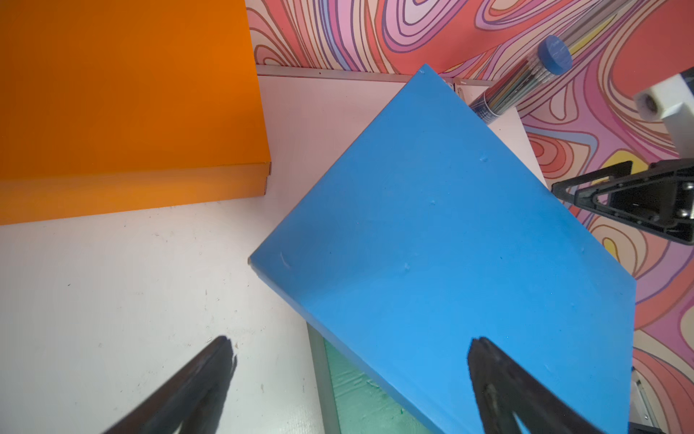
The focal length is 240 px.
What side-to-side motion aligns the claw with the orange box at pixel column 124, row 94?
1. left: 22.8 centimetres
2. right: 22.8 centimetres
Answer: 1
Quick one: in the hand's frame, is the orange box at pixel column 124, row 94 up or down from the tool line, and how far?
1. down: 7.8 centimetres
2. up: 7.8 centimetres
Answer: 2
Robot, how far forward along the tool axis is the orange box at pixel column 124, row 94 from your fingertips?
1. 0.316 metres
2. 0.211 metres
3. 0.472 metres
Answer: 2
